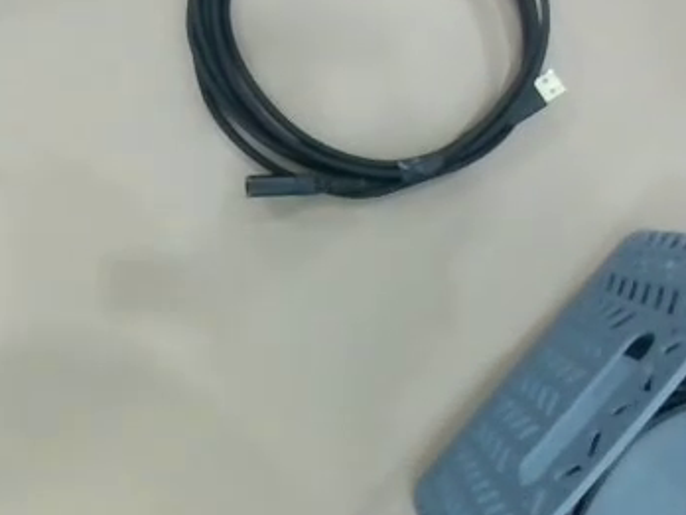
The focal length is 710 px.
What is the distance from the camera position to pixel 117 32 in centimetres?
32.1

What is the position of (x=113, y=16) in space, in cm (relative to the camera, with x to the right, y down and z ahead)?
(-10.7, -11.7, 31.9)

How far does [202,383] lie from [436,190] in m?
0.149

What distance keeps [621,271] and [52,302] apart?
0.283 m

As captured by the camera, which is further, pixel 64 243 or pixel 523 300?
pixel 523 300

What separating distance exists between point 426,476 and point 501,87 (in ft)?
0.666

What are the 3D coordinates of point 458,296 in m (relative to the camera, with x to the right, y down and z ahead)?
(0.058, 0.019, 0.357)

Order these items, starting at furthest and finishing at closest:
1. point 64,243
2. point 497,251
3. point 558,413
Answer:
1. point 497,251
2. point 64,243
3. point 558,413

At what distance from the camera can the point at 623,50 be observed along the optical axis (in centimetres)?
34.9

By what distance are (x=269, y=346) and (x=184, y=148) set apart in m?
0.104

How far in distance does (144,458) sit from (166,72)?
0.193 m

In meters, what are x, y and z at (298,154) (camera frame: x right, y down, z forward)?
(-0.020, -0.048, 0.329)

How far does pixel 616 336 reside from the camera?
11.87 inches

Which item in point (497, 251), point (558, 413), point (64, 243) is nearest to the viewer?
point (558, 413)

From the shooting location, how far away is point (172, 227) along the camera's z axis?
0.336m

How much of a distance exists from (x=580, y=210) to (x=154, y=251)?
0.703 ft

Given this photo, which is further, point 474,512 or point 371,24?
point 371,24

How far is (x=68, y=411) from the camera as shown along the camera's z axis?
34.1 centimetres

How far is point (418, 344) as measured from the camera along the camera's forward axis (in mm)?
357

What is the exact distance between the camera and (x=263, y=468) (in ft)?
1.170

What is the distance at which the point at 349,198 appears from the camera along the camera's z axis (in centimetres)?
34.4

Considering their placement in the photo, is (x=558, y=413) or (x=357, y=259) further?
(x=357, y=259)

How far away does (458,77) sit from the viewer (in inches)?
13.48
